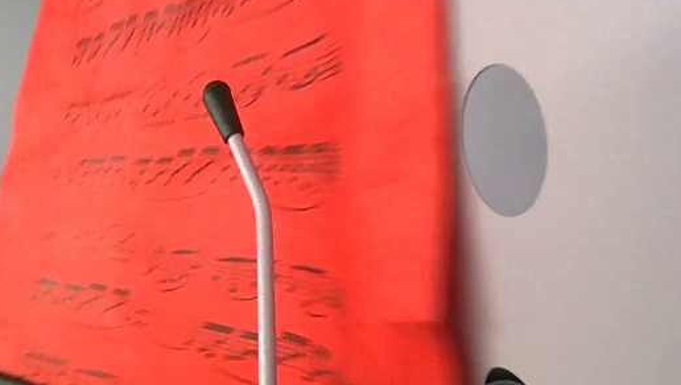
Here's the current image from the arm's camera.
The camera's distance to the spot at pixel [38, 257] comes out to 19.9cm.
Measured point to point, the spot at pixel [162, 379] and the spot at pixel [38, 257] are 7.7cm apart.
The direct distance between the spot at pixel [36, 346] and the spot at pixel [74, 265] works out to 3.2cm.
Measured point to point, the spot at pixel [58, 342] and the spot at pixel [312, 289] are 10.4cm apart.
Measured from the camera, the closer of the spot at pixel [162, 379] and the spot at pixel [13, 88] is the spot at pixel [162, 379].
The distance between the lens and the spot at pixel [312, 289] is 14.1cm.
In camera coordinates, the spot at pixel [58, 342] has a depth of 18.4cm.
